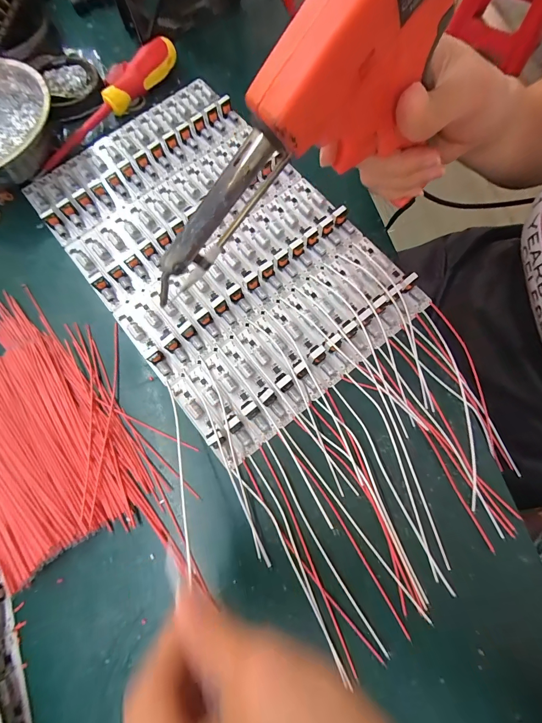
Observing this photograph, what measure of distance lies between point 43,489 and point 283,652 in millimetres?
177

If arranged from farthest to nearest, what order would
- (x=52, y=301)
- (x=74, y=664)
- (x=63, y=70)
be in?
(x=63, y=70) → (x=52, y=301) → (x=74, y=664)

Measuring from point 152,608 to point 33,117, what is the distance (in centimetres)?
39.5

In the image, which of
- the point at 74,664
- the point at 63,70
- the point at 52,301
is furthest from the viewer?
the point at 63,70

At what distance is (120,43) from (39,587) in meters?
0.48

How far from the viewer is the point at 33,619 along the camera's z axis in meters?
0.20

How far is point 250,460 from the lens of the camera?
0.22m

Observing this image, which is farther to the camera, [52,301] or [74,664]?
[52,301]

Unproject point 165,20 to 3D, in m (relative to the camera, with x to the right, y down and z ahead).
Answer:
(-0.105, -0.339, 0.317)

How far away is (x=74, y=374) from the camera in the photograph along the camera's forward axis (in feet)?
0.77

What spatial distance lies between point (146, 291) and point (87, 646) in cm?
23.5

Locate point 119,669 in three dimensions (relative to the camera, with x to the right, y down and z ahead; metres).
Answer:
(-0.089, 0.181, 0.187)

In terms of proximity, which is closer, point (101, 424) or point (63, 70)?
point (101, 424)

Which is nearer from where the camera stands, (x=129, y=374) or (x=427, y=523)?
(x=427, y=523)

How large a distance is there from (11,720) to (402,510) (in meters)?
0.26

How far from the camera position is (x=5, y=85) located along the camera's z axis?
0.939 feet

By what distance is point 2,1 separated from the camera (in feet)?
0.91

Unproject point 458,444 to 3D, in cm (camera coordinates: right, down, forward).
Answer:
(12.6, 5.6, 21.4)

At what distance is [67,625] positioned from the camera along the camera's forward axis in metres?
0.20

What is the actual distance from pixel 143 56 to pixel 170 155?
9.6 cm

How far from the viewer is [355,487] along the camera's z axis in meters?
0.21

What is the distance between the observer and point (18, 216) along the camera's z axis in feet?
0.91

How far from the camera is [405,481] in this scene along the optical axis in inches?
8.41
